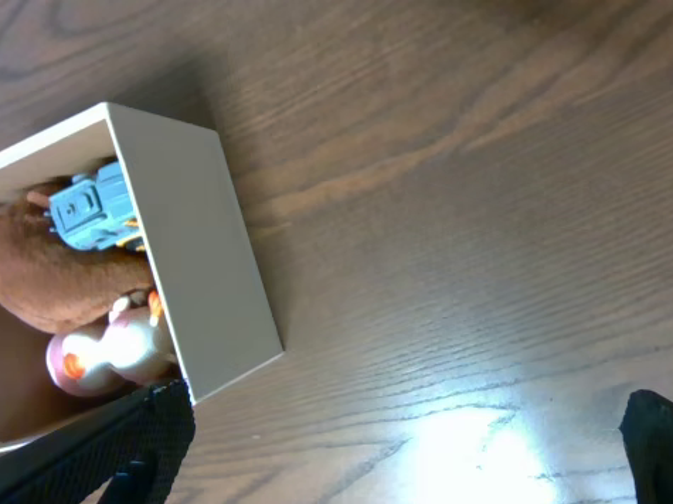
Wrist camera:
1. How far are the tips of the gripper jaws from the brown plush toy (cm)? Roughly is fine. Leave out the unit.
33
